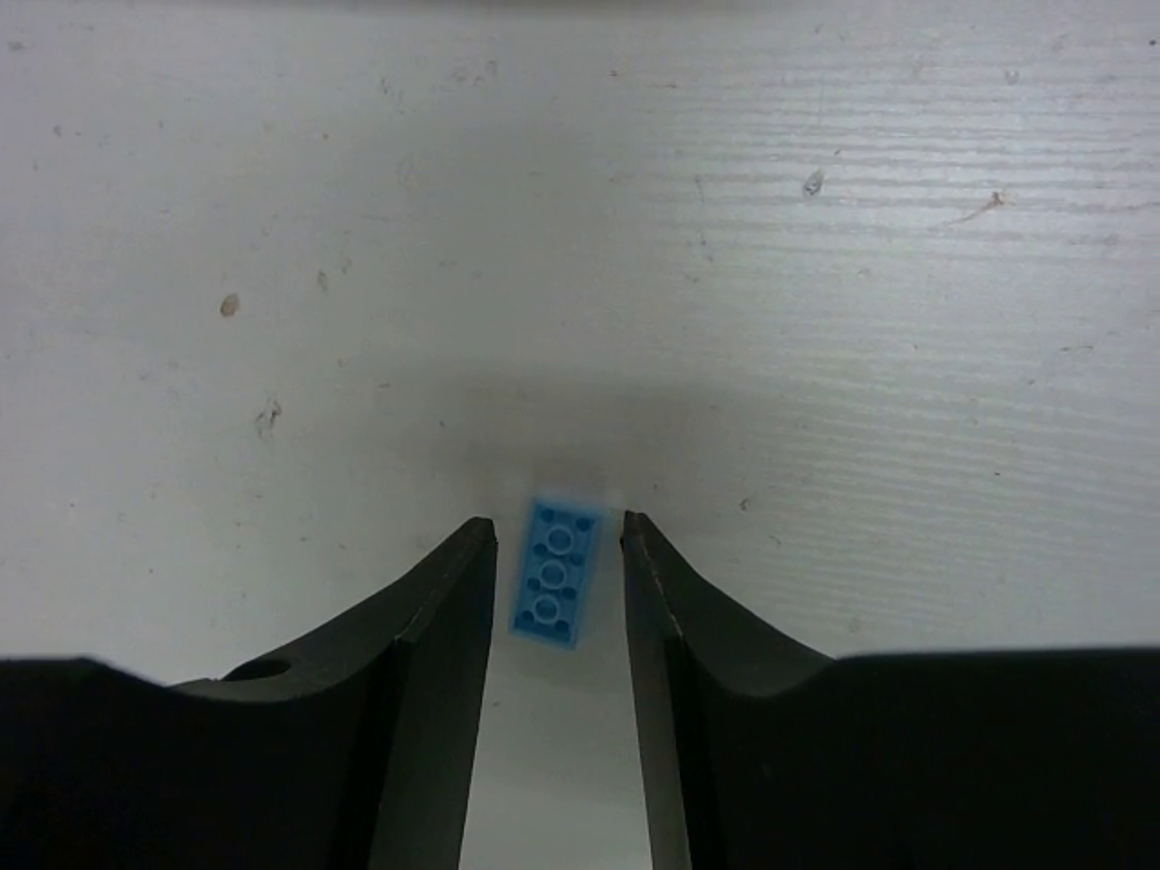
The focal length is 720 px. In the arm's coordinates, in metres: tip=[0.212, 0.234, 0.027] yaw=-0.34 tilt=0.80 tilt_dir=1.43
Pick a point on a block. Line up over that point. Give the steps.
Block: at (557, 566)
Where the gripper would land: (563, 527)
Error right in the picture ≈ -0.001 m
Error up in the picture ≈ -0.009 m
Picture right, in the arm's axes = (cos(yaw), sin(yaw)) = (cos(-0.34), sin(-0.34)) = (0.943, -0.333)
Picture up, in the arm's axes = (-sin(yaw), cos(yaw)) = (0.333, 0.943)
Move = error right × picture right + error up × picture up = -0.001 × (0.943, -0.333) + (-0.009) × (0.333, 0.943) = (-0.004, -0.008) m
New position = tip + move = (0.212, 0.234) + (-0.004, -0.008) = (0.208, 0.226) m
Length of the move = √((-0.004)² + (-0.008)²) = 0.009 m
Already lined up (within 0.02 m)? 0.009 < 0.02, so yes
